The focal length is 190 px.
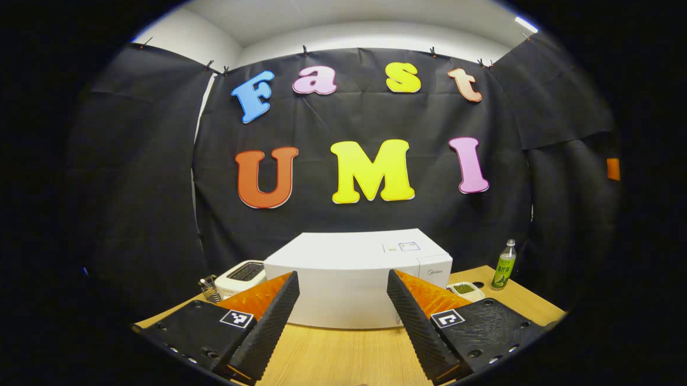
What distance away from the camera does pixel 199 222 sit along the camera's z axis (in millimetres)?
734

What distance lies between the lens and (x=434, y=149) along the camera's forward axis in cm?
74.0

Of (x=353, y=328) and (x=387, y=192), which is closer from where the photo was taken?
(x=353, y=328)

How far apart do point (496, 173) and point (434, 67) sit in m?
0.741

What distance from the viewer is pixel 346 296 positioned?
329 millimetres

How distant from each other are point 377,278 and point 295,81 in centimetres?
100.2

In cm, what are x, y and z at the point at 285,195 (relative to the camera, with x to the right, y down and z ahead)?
(-24.8, 1.0, 77.0)

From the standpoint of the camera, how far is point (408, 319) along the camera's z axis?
0.084 m

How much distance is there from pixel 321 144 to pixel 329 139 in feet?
0.132

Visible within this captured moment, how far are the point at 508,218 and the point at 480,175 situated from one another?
0.326 meters

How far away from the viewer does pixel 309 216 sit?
768mm

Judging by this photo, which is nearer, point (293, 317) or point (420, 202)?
point (293, 317)

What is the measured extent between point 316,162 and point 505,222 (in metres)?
1.003

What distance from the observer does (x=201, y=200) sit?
0.744 m

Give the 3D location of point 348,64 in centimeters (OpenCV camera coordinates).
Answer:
(2.1, -76.8, 77.4)

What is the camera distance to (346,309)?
0.334 m

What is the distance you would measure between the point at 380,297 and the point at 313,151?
666 millimetres

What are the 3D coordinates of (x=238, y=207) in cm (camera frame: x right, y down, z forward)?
(-47.9, 7.5, 76.2)

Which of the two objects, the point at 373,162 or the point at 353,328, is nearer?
the point at 353,328

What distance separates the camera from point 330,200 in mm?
770

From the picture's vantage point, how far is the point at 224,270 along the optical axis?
756 mm
